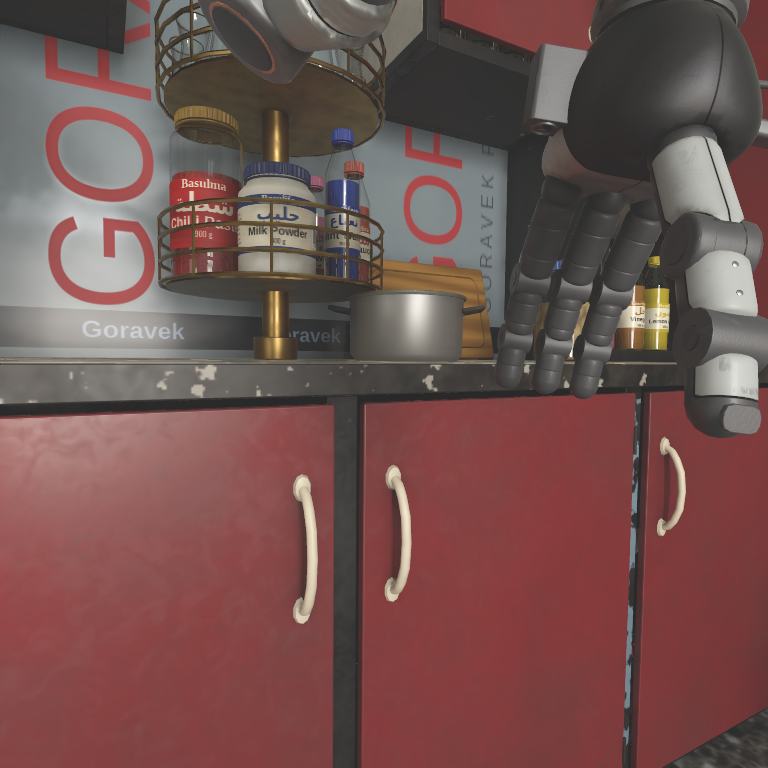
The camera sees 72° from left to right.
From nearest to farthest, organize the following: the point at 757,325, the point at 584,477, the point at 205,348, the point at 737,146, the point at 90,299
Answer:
the point at 757,325, the point at 737,146, the point at 584,477, the point at 90,299, the point at 205,348

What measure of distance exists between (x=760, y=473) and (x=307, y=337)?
0.936 meters

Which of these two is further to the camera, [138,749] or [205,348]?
[205,348]

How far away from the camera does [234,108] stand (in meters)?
0.782

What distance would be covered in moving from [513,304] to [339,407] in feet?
1.170

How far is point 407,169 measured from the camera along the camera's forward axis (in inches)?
44.36

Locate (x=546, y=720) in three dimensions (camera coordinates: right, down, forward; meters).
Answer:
(0.244, 0.505, 0.784)

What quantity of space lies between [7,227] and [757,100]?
952 mm

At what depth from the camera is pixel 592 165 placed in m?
0.221

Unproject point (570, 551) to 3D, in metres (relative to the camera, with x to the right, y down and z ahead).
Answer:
(0.282, 0.253, 0.789)

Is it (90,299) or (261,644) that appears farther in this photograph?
(90,299)

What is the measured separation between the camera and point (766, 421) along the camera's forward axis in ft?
3.386

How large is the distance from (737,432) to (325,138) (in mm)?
877

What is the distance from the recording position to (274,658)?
1.891ft

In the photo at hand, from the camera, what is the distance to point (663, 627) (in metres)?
0.909

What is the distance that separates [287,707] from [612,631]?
1.786 feet

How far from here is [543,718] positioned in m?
0.780

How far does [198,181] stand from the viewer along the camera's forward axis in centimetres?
69.5

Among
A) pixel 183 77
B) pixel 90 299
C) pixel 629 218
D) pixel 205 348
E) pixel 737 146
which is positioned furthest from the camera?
pixel 205 348

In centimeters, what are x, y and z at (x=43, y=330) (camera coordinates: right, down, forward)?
(-54.2, -8.5, 83.2)

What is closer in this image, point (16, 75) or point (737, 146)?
point (737, 146)

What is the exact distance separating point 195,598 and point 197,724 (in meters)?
0.134

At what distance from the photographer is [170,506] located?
20.36 inches
